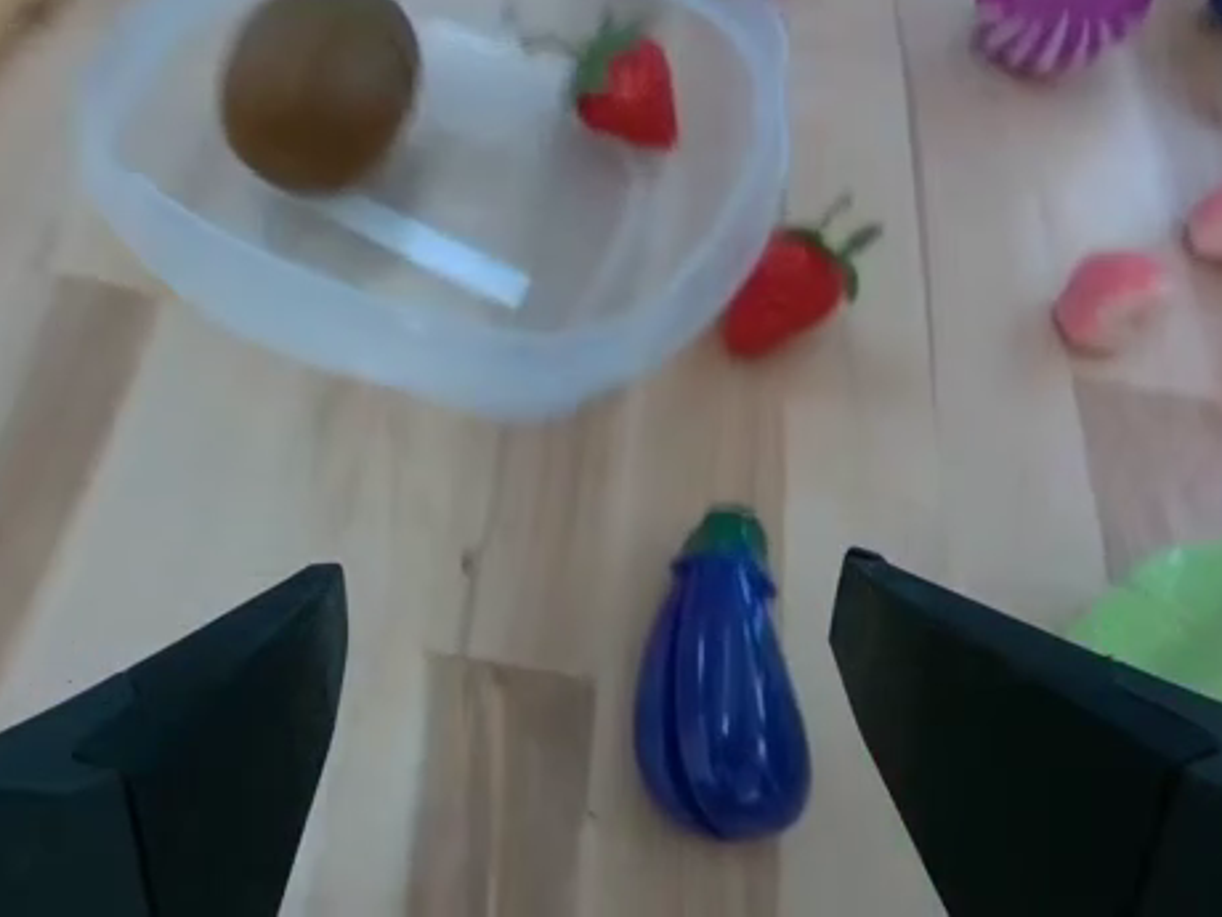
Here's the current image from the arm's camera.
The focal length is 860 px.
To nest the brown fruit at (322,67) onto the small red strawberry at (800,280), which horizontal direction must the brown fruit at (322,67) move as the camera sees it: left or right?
right
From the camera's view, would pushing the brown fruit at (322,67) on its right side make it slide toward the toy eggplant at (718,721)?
no
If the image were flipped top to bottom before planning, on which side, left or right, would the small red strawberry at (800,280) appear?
right
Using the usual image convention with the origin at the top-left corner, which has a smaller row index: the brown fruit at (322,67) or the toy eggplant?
the brown fruit
